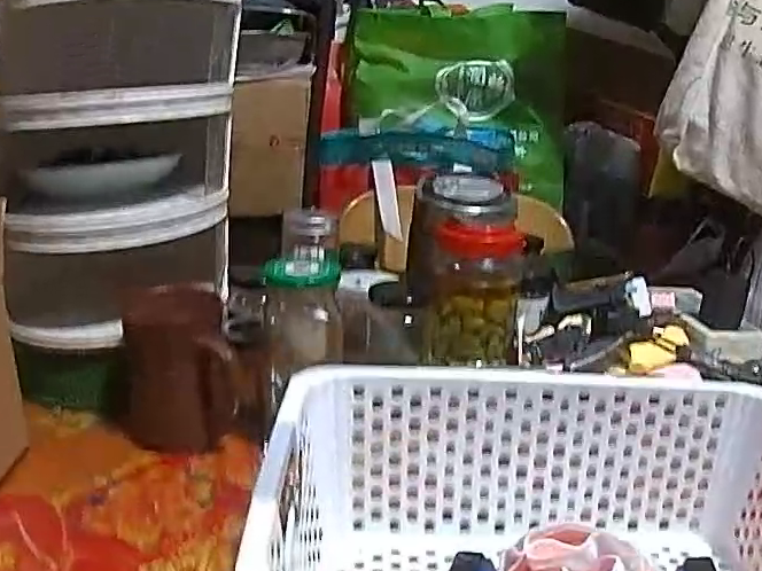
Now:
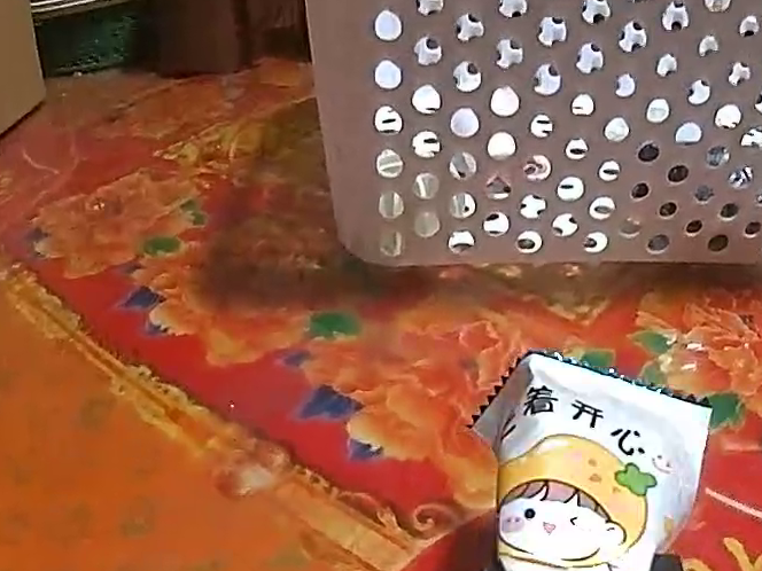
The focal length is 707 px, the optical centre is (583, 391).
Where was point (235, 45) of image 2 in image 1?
[200, 426]
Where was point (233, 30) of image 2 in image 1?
[198, 411]
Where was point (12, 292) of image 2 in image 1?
out of view
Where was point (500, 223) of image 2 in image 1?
out of view
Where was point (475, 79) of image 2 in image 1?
out of view
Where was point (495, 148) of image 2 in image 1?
out of view
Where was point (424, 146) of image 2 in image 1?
out of view
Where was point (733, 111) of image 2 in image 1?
out of view
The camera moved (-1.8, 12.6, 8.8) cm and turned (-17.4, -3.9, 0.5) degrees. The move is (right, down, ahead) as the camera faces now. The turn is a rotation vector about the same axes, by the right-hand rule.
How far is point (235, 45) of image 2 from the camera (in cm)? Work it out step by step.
Same point in image 1: (200, 426)
Lens distortion: too large to triangulate
Depth by eye ≈ 41.7 cm
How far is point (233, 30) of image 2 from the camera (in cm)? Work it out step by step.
Same point in image 1: (198, 411)
Lens distortion: too large to triangulate
Depth by eye ≈ 40.9 cm
